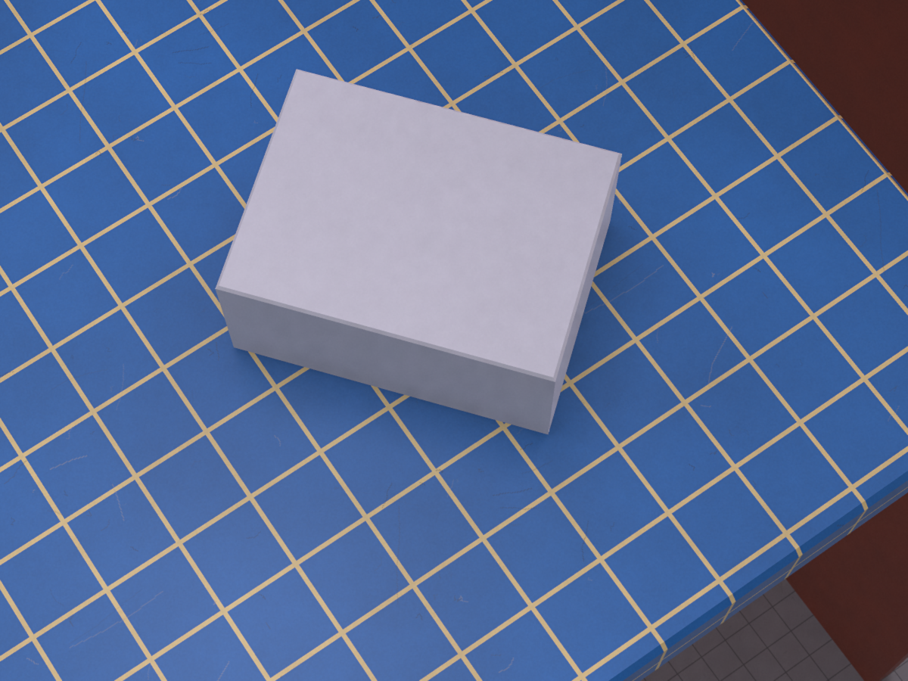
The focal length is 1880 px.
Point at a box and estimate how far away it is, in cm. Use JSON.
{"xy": [419, 250], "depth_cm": 50.5}
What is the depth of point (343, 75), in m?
0.576
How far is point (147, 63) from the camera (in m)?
0.577
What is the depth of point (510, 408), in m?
0.522
